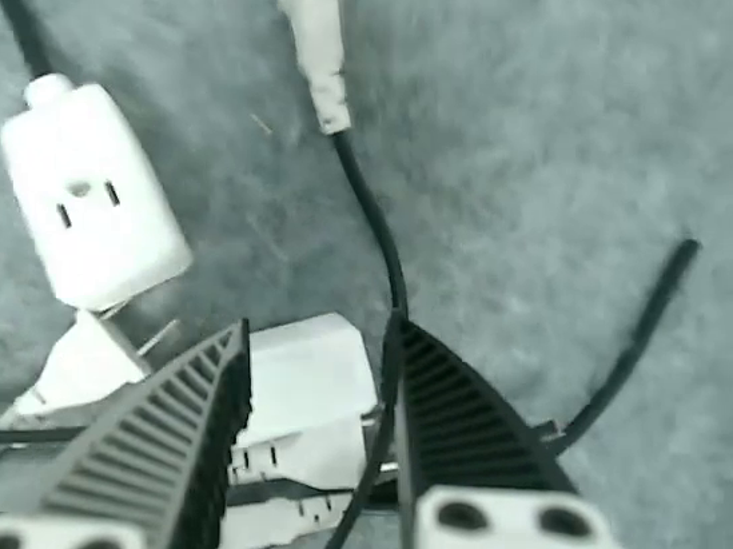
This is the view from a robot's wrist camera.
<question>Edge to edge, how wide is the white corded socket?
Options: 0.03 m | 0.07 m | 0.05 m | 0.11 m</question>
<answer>0.03 m</answer>
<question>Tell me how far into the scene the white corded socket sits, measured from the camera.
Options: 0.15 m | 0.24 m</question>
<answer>0.15 m</answer>
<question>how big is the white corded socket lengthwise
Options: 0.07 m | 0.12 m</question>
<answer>0.07 m</answer>
